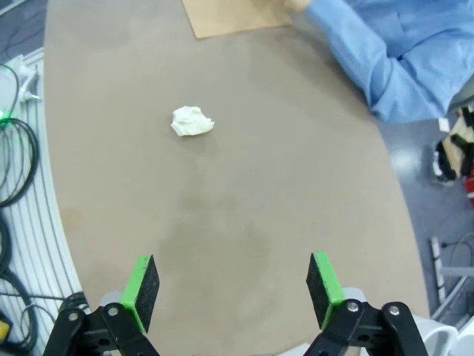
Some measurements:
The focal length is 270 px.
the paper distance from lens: 16.3 inches
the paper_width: 2.6 inches
